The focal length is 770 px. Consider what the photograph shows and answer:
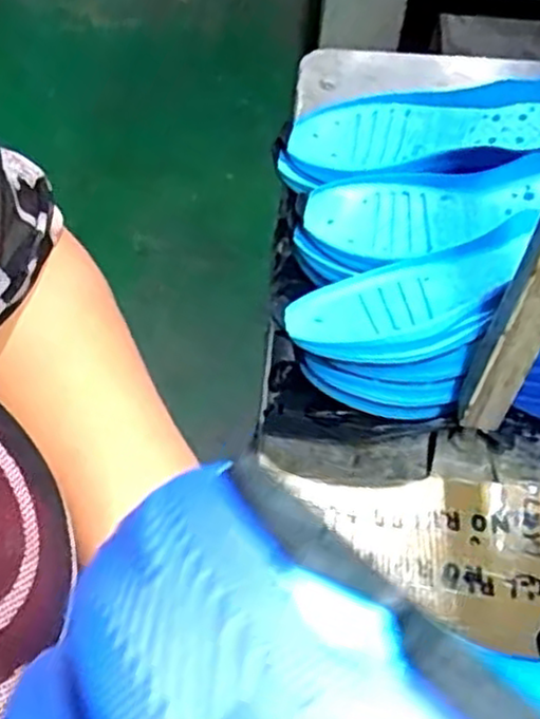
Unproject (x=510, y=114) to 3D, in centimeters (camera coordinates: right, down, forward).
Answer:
(19.5, -20.0, 67.3)

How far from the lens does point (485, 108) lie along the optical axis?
67.7cm

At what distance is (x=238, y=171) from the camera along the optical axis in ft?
6.362

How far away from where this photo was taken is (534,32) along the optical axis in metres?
1.564

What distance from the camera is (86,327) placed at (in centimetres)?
34.7

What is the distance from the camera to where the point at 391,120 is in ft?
2.364

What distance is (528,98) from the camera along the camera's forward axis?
66.9 cm

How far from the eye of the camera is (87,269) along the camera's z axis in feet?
1.238

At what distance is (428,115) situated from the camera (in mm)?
699

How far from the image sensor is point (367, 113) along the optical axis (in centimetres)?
72.4
